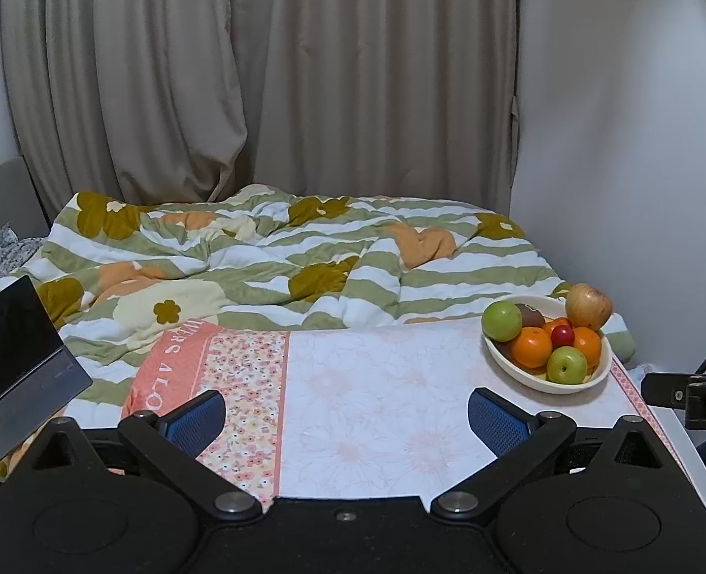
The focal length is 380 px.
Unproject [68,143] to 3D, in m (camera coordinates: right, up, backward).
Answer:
(-1.173, 0.618, -1.163)

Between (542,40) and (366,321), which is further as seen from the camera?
(542,40)

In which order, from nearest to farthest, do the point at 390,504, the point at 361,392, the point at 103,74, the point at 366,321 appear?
the point at 390,504 → the point at 361,392 → the point at 366,321 → the point at 103,74

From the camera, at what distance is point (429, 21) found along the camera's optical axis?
3.816ft

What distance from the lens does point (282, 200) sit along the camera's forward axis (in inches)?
53.25

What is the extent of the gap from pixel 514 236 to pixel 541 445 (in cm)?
124.8

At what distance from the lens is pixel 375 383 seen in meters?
0.439

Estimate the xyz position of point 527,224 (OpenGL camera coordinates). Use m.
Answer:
(0.697, 0.255, -1.397)

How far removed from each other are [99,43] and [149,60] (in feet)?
0.816

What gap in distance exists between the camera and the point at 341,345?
49.5cm

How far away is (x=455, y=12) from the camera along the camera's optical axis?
1.172m

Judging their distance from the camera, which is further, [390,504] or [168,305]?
[168,305]

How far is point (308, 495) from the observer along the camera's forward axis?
12.33 inches

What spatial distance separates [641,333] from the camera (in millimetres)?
819

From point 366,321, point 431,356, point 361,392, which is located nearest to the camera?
point 361,392

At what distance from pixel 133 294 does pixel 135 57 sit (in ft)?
3.079

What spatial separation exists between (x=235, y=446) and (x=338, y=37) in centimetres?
139.4

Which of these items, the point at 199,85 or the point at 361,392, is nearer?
the point at 361,392

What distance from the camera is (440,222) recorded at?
125.9 centimetres

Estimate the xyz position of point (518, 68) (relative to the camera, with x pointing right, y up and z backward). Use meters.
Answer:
(0.669, 0.894, -1.248)

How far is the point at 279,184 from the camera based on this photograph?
1520mm

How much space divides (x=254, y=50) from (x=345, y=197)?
2.262ft

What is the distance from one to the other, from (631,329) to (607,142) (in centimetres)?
54.5
